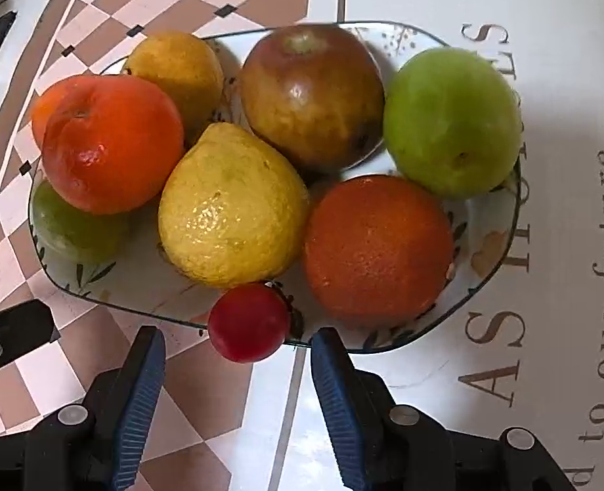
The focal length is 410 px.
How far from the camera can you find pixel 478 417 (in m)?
0.157

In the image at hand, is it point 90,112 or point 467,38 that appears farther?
point 467,38

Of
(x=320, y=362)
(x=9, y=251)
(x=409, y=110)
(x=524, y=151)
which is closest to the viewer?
(x=320, y=362)

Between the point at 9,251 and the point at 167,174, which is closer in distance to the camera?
the point at 167,174

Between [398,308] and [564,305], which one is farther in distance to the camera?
[564,305]

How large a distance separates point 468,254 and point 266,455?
129 millimetres

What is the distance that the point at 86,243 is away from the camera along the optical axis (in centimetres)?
18.0

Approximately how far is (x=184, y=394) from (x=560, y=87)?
0.855 feet

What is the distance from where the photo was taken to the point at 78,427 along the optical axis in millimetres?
67

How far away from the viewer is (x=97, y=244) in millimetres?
182

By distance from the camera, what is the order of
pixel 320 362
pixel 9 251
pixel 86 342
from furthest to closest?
pixel 9 251 > pixel 86 342 > pixel 320 362

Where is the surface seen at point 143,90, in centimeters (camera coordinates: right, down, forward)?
(-6.2, -6.3, 14.6)

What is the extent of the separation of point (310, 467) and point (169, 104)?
0.570 feet

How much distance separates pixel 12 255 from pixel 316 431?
25.6 centimetres

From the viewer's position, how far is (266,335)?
14.0 cm

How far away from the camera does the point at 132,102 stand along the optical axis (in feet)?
0.465

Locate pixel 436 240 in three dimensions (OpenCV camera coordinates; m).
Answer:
(0.044, -0.001, 0.128)

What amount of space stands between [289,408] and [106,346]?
115 millimetres

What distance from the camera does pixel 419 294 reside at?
0.429ft

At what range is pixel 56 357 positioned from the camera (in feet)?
0.729

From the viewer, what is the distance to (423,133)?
0.128m

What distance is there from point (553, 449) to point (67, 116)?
10.08 inches

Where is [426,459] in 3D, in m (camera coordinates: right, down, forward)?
(0.025, 0.040, 0.068)
